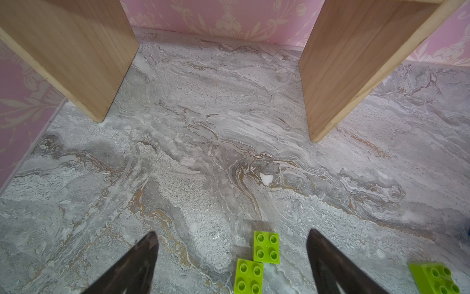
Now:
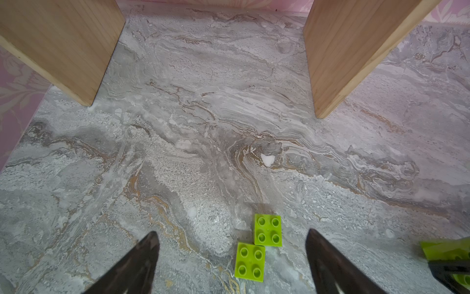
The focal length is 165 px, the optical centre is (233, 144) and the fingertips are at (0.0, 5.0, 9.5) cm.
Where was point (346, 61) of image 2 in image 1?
[336, 94]
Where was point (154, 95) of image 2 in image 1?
[162, 114]
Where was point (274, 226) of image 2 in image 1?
[272, 243]
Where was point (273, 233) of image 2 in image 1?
[271, 250]
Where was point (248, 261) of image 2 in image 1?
[247, 277]
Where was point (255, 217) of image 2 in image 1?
[255, 233]
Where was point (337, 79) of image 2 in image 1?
[329, 109]
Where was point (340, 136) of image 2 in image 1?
[333, 159]
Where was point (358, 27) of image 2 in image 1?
[346, 67]
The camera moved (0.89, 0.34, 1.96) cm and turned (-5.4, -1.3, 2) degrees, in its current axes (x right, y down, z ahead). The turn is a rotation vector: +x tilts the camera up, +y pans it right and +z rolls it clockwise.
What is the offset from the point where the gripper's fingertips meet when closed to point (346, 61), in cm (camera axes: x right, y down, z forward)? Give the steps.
Match in image 1: (336, 94)
Lens distortion: small, but non-square pixels can throw off triangulation
Estimated depth ≈ 20.5 cm
Right of the camera ≈ 14.0 cm
Down from the camera ≈ -9.6 cm
Offset = (right, down, depth) - fingertips = (14.0, -9.6, 20.5) - (0.0, 5.0, 9.5) = (14.0, -14.6, 11.0) cm
Would the fingertips close on that exact spot? no
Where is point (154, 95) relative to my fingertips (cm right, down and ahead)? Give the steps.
Match in image 1: (162, 114)
Lens distortion: small
With the camera's turn undone = (162, 114) rotated by (5.4, 1.3, -2) degrees = (164, 100)
Parallax in x = 164 - 154 = 10 px
Pixels from centre = 164 - 233 = -69 px
Depth = (focal length × move right - pixels from centre × move ahead) / parallax = (165 × 0.89 - (-69) × 1.96) / 10 = (146.85 - (-135.24)) / 10 = 282.09 / 10 = 28.2 cm
Right of the camera ≈ -13.4 cm
Down from the camera ≈ -7.8 cm
Offset = (right, down, depth) - fingertips = (-13.4, -7.8, 28.2) - (0.0, 5.0, 9.5) = (-13.4, -12.8, 18.7) cm
Would the fingertips close on that exact spot? no
